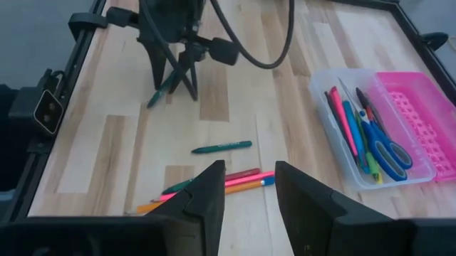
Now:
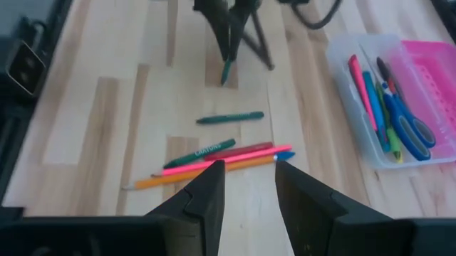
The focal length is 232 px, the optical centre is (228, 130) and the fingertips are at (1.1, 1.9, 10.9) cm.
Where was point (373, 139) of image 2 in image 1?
[351, 163]
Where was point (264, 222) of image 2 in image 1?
[252, 243]
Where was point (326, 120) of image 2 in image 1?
[310, 147]
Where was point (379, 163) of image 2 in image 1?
[358, 185]
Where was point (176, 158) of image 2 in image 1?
[173, 184]
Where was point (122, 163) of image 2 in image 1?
[125, 190]
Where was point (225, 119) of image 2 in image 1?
[217, 149]
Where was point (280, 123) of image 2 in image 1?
[267, 151]
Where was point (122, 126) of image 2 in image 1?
[126, 157]
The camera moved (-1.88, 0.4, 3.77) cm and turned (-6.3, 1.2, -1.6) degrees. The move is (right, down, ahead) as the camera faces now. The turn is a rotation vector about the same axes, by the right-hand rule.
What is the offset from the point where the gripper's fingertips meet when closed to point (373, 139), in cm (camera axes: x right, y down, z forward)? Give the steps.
Same point in image 1: (351, 163)
Lens distortion: small
Corrected for the turn = (351, 163) rotated by (6.3, -1.2, 1.6) degrees = (343, 140)
Parallax in x = 343 - 373 = -30 px
Pixels from centre = 343 - 228 = 115 px
Depth = (focal length × move right - pixels from centre × move ahead) / parallax = (232 × (-1.88) - 115 × 3.77) / (-30) = (-436.16 - 433.55) / (-30) = -869.71 / (-30) = 29.0 cm
Right of the camera ≈ 18.3 cm
Down from the camera ≈ 1.2 cm
Offset = (right, down, depth) - fingertips = (18.3, 1.2, 29.0) - (1.1, 1.9, 10.9) = (17.2, -0.7, 18.1) cm
Between the fingers? no
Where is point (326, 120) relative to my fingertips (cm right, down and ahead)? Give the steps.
Same point in image 1: (310, 147)
Lens distortion: small
Corrected for the turn = (310, 147) rotated by (6.3, -1.2, 1.6) degrees = (304, 124)
Parallax in x = 304 - 326 = -22 px
Pixels from centre = 304 - 228 = 76 px
Depth = (focal length × move right - pixels from centre × move ahead) / parallax = (232 × (-1.88) - 76 × 3.77) / (-22) = (-436.16 - 286.52) / (-22) = -722.68 / (-22) = 32.8 cm
Right of the camera = (x - centre x) × depth / focal length = (326 - 228) × 32.8 / 232 = 13.9 cm
Down from the camera = (y - centre y) × depth / focal length = (120 - 130) × 32.8 / 232 = -1.4 cm
Offset = (right, down, depth) - fingertips = (13.9, -1.4, 32.8) - (1.1, 1.9, 10.9) = (12.8, -3.3, 21.9) cm
Between the fingers? no
